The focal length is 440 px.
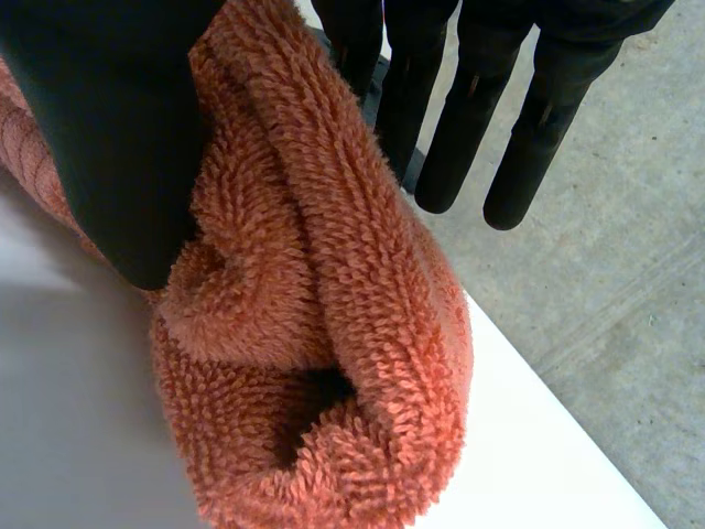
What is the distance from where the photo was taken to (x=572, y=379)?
0.556 metres

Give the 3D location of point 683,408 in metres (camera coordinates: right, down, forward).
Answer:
(0.381, 0.167, 0.488)

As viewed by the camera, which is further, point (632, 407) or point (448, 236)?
point (448, 236)

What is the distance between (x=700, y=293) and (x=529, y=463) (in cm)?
37.8

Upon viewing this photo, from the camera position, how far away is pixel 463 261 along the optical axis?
674 millimetres

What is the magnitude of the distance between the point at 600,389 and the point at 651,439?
0.231 feet

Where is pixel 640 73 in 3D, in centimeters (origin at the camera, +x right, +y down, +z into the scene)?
(40.0, -25.7, 58.9)

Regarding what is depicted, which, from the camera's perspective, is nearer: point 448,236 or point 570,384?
point 570,384

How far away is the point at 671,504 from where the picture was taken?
0.477 meters

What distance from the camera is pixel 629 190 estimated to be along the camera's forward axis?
0.566m

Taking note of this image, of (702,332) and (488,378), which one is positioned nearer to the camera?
(488,378)

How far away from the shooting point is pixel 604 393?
21.02 inches

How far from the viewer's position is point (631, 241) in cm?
55.2

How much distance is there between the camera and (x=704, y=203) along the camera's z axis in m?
0.519

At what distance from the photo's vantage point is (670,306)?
51.5 cm

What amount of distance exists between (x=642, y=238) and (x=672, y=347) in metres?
0.137

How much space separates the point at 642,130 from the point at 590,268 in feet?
0.644
